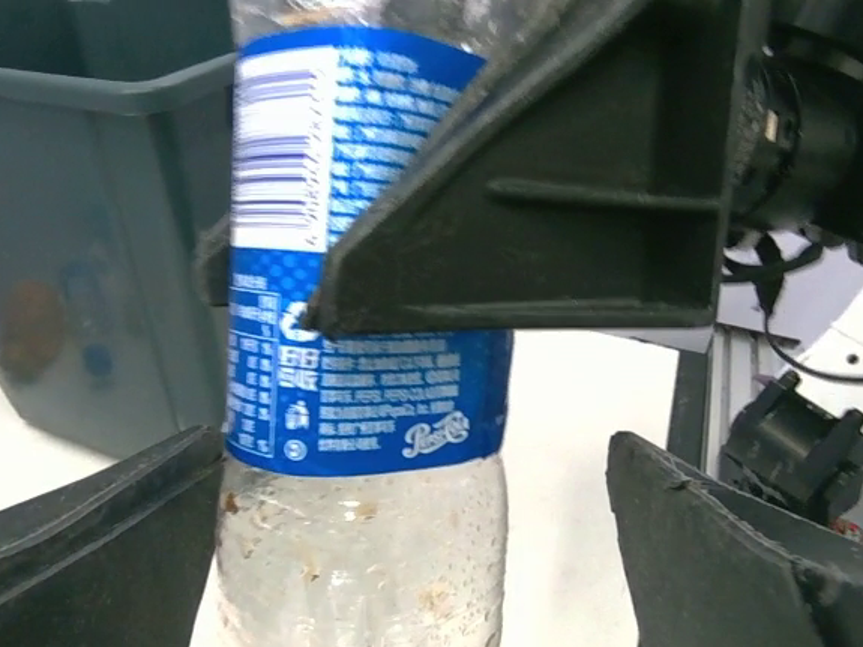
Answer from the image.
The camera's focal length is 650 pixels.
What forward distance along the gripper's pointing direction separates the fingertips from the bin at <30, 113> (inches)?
9.4 in.

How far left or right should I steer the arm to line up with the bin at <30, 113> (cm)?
That's 21.4 cm to the left.

